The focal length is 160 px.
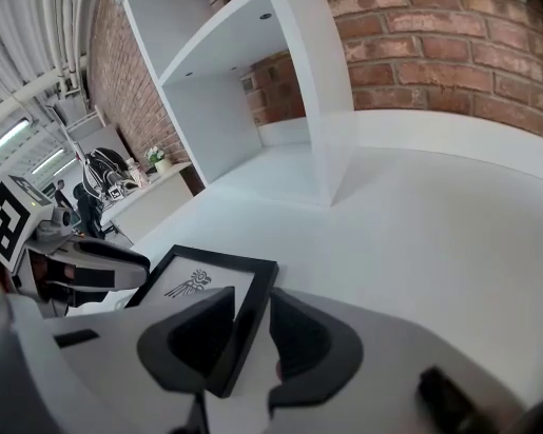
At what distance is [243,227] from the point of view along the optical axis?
211mm

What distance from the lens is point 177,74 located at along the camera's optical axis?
186 mm

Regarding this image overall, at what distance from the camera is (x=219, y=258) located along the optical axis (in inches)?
6.24

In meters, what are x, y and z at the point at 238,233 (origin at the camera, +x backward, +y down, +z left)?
(-0.203, 0.022, 0.042)

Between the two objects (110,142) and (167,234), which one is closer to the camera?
(167,234)

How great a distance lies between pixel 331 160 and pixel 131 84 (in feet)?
4.820

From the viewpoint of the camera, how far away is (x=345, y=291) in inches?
4.64

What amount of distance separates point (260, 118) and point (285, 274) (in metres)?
0.523

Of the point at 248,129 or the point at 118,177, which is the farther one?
the point at 118,177

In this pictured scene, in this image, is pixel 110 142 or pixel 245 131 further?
pixel 110 142

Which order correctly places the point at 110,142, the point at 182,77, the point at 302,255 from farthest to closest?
the point at 110,142
the point at 182,77
the point at 302,255

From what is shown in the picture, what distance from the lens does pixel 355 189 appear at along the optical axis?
0.699 feet

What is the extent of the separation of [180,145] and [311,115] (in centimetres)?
101.1

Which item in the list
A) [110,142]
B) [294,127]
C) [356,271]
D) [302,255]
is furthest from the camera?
[110,142]

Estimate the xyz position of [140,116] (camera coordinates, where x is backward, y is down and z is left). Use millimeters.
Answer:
(-874, -809, 1019)

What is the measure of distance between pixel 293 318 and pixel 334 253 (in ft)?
0.279

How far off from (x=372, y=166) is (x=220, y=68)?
1.193 ft

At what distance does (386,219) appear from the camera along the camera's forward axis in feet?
0.522

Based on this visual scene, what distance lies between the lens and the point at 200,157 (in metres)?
0.308

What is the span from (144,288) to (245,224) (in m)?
0.151

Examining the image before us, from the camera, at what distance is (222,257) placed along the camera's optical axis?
159 millimetres

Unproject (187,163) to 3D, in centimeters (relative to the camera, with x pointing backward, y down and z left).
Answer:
(-86.8, -33.3, 51.9)

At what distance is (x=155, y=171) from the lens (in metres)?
1.095
